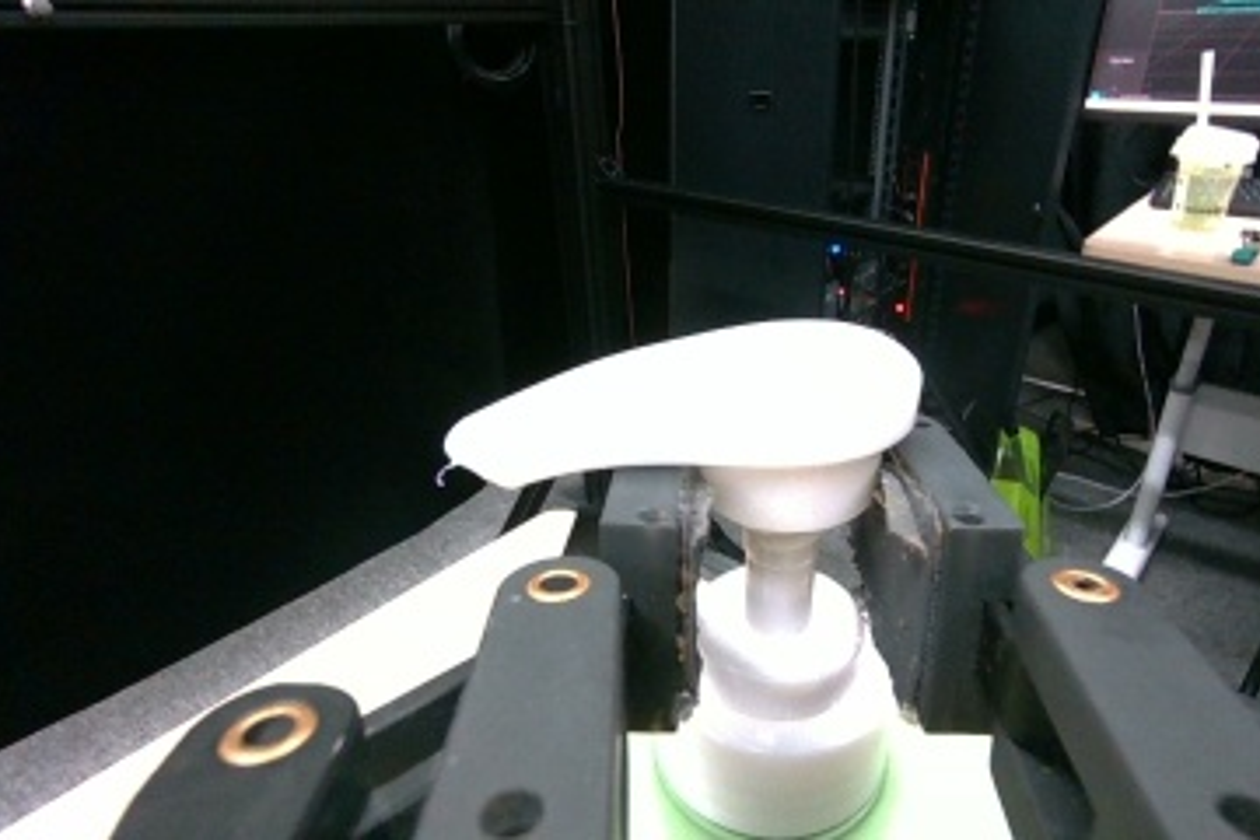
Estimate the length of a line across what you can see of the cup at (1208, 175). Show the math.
True size ≈ 13.6 cm
Endpoints: (1195, 230), (1220, 129)
Size in the image = √((1220 - 1195)² + (230 - 129)²) = 104 px
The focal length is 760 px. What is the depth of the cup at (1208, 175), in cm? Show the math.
Depth = focal length · true size / size in the image = 760 · 13.6 / 104 = 99.4 cm
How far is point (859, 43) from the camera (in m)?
1.751
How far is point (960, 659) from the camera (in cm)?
8.0
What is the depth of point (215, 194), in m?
1.040
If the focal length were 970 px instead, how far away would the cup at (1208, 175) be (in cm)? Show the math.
Depth = focal length · true size / size in the image = 970 · 13.6 / 104 = 126.8 cm
